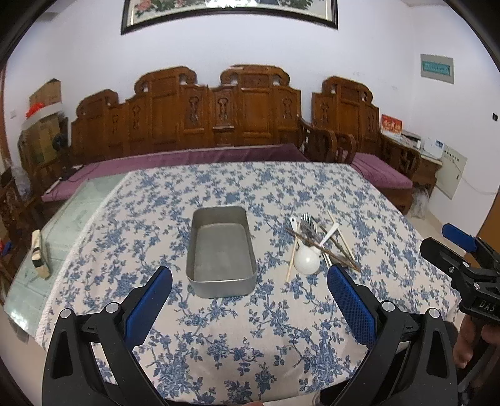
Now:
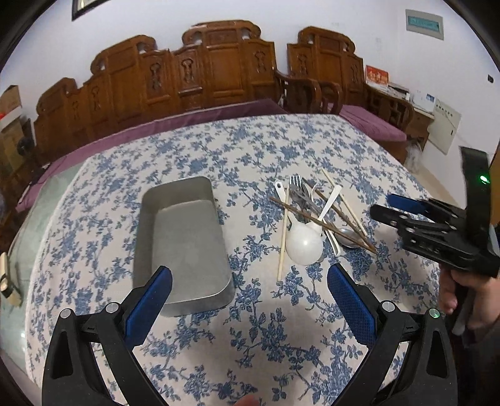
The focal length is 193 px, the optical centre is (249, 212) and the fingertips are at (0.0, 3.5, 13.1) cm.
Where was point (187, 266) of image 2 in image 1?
[220, 267]
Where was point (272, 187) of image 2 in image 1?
[288, 221]
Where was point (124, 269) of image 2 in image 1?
[170, 263]
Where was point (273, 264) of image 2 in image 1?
[284, 271]
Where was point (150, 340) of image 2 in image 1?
[186, 314]
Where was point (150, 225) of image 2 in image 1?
[195, 236]
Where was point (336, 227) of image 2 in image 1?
[331, 252]
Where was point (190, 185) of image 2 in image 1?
[229, 212]
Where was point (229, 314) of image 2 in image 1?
[250, 299]
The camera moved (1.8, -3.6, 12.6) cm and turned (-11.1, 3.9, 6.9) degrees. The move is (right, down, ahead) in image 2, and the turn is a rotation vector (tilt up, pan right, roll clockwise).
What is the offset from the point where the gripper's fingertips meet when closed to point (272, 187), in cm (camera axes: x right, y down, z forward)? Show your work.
Match in image 1: (288, 221)
Lens distortion: small
Without the rotation = (288, 221) rotated by (11.1, -3.9, -6.9) degrees = (273, 180)
Parallax in y = 180 − 187 = -7 px, too small to triangulate
Depth ≈ 37.8 cm
Right of the camera = (x − centre x) × depth ÷ focal length = (272 − 249) × 37.8 ÷ 193 = 4.5 cm
Down from the camera = (y − centre y) × depth ÷ focal length = (187 − 212) × 37.8 ÷ 193 = -4.9 cm
Offset = (right, down, depth) − fingertips = (4.5, -4.9, 37.8) − (0.0, 3.5, 13.1) = (4.5, -8.4, 24.7) cm
Between the fingers? no
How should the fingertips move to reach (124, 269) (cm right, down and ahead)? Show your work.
Match in image 1: (170, 263)
Lens distortion: too large to triangulate
Depth ≈ 25.5 cm
Right of the camera ≈ -20.3 cm
Down from the camera ≈ 9.4 cm
Offset = (right, down, depth) − fingertips = (-20.3, 9.4, 25.5) − (0.0, 3.5, 13.1) = (-20.3, 5.9, 12.4) cm
Between the fingers? no
